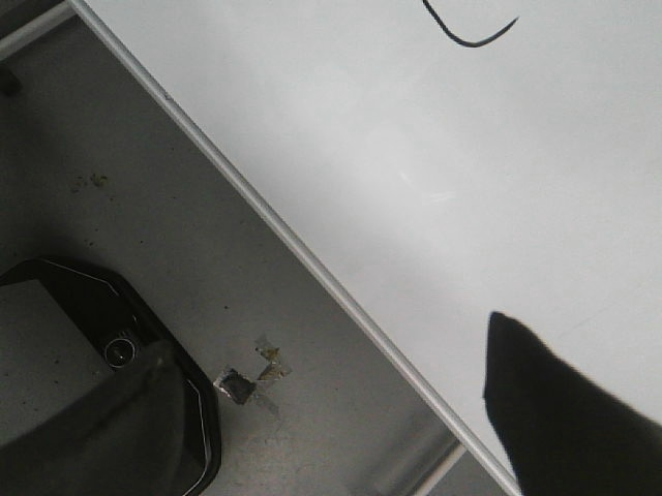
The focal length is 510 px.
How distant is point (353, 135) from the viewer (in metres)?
0.373

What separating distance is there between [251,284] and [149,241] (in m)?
0.247

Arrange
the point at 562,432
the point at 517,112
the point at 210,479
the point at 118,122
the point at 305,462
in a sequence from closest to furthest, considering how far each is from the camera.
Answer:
1. the point at 562,432
2. the point at 517,112
3. the point at 210,479
4. the point at 305,462
5. the point at 118,122

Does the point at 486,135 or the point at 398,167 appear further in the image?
the point at 398,167

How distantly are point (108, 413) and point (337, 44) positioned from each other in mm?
313

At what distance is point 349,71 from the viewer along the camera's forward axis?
35.2cm

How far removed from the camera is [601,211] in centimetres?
29.8

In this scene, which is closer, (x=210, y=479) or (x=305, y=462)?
(x=210, y=479)

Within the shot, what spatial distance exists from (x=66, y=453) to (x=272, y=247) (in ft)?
3.590

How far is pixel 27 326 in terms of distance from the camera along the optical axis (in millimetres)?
762

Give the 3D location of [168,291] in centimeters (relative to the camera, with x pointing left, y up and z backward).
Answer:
(35.0, -12.2, -112.0)

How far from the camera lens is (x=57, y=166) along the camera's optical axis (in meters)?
1.152

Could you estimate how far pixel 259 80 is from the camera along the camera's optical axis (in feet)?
1.311

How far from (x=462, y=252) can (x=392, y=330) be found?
4.32 inches

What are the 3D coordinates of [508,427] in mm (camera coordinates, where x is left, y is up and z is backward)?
(-37, -39, -104)

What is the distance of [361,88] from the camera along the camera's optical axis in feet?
1.155

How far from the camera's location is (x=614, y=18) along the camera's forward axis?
254 millimetres

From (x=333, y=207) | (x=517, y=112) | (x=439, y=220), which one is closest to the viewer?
(x=517, y=112)

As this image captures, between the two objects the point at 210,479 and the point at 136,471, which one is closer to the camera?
the point at 136,471

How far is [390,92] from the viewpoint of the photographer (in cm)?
34.2

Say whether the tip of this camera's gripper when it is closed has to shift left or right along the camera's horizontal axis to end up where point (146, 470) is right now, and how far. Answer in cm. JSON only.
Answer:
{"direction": "left", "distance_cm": 3.6}

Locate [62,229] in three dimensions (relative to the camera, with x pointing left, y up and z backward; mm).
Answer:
(579, 14, -1122)

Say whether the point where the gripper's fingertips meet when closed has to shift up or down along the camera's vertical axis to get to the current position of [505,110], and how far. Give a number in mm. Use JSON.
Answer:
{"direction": "up", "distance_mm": 107}

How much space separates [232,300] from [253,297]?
0.048 m

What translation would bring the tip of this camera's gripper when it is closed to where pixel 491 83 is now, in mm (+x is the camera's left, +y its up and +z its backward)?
(-94, 122, -185)

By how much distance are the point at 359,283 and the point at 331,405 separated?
75.2 centimetres

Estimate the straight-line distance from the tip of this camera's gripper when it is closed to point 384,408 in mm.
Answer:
1075
